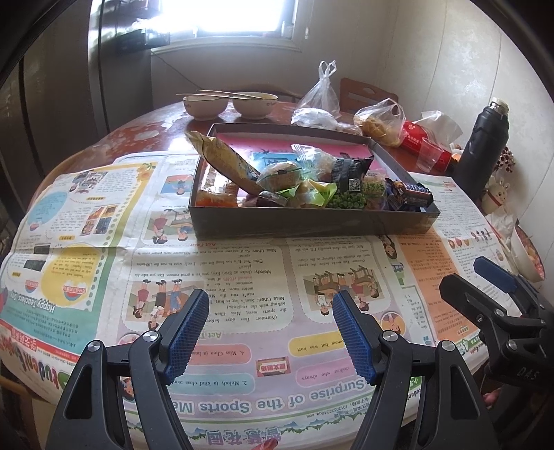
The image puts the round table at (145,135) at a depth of 0.373 m.
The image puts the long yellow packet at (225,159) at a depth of 0.176 m.
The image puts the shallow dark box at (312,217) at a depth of 0.193 m.
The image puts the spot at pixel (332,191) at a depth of 0.191 m.
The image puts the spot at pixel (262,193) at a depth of 0.200 m.
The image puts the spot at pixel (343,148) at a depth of 0.362 m.
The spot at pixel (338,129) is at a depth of 0.398 m.
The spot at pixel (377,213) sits 0.198 m from the camera.
